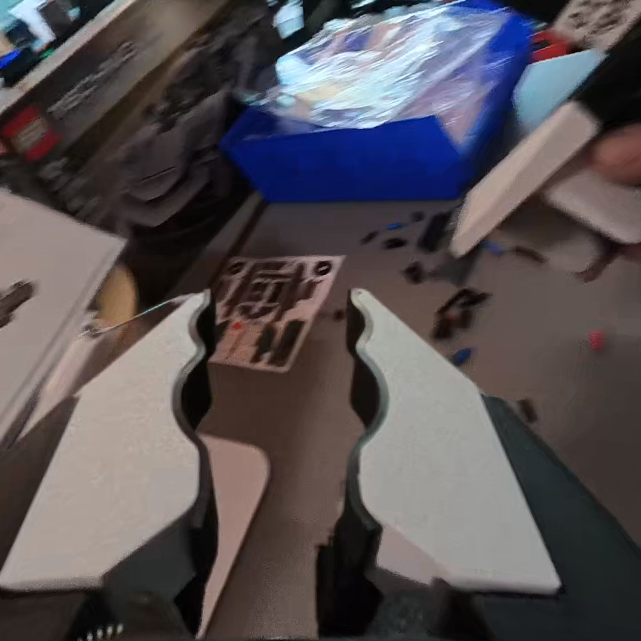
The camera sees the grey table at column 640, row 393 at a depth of 32.4cm.
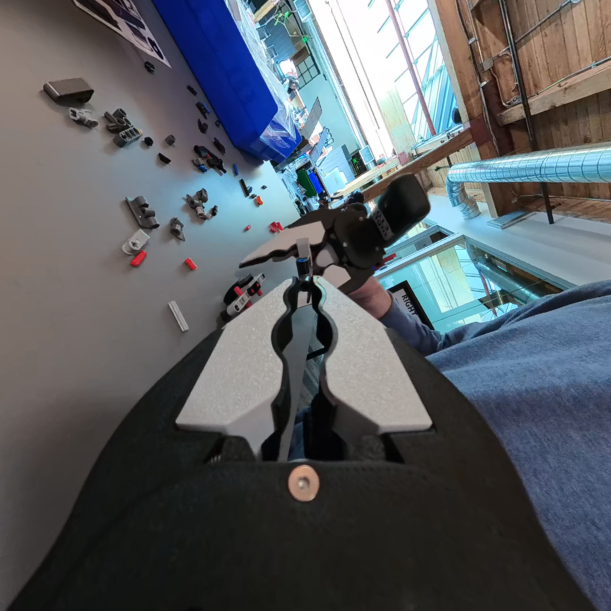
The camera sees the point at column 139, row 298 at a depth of 16.6cm.
